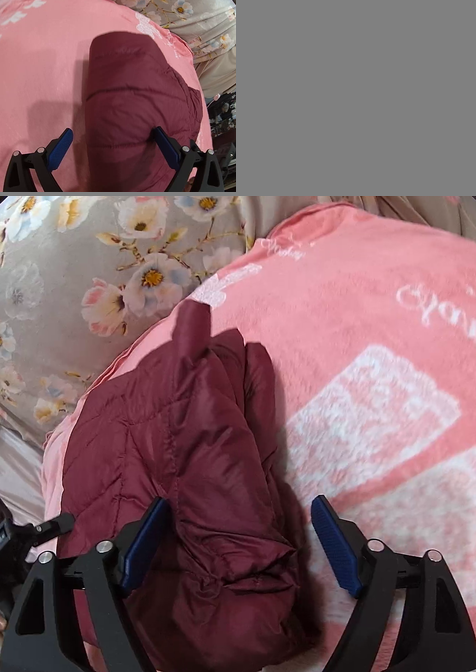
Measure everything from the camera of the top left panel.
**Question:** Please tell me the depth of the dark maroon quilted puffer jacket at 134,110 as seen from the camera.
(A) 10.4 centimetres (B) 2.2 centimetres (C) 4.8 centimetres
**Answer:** (A) 10.4 centimetres

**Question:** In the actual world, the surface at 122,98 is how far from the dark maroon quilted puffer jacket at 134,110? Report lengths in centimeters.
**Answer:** 1.7 centimetres

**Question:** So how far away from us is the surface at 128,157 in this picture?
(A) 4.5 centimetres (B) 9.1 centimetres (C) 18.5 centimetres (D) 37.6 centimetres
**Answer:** (B) 9.1 centimetres

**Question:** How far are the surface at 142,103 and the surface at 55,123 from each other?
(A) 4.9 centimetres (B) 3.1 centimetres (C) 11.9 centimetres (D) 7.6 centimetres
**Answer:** (C) 11.9 centimetres

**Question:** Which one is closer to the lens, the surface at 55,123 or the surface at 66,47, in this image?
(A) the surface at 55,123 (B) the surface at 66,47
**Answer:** (A) the surface at 55,123

